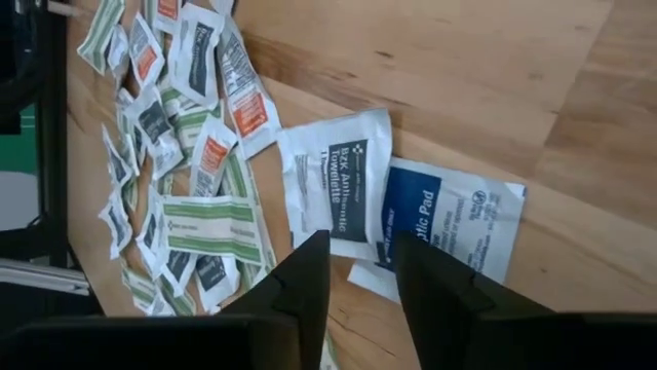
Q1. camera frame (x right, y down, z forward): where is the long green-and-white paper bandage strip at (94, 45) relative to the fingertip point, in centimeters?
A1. (-22.4, -14.4, 18.5)

